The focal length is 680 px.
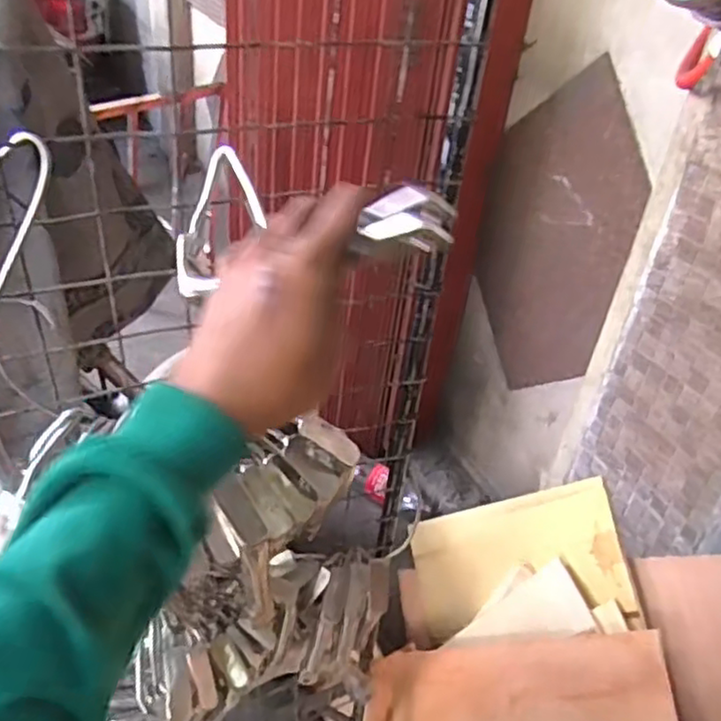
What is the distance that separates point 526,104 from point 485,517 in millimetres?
966

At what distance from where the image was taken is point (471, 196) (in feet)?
5.818

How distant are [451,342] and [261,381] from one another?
5.473ft

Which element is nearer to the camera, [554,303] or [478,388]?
[554,303]

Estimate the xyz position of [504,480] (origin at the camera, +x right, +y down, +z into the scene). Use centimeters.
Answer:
(41.5, 34.6, 195.6)

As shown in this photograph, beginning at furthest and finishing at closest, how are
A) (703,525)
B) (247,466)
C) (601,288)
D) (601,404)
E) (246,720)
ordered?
(601,288) → (601,404) → (703,525) → (246,720) → (247,466)

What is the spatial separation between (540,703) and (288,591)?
0.635 metres

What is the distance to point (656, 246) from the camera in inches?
47.30

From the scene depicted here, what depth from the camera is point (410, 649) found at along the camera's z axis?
1.366 m

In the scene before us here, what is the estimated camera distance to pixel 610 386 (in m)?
1.364

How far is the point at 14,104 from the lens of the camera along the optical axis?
72.9 centimetres

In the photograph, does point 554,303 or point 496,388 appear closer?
point 554,303

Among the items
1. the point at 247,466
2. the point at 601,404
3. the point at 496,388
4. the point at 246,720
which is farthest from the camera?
the point at 496,388

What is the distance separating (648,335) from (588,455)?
0.326 m

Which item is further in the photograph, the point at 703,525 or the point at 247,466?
the point at 703,525

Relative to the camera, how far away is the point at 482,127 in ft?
5.468

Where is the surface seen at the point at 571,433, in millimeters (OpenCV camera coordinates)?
(463, 160, 1485)

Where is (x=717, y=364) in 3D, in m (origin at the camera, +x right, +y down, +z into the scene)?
(0.602, 0.007, 1.142)

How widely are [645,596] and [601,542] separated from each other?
4.28 inches

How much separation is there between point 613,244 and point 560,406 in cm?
45.1

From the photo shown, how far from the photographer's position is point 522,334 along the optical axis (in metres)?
1.777

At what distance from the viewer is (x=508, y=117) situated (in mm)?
1650

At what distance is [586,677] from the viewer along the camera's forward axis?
1085 millimetres
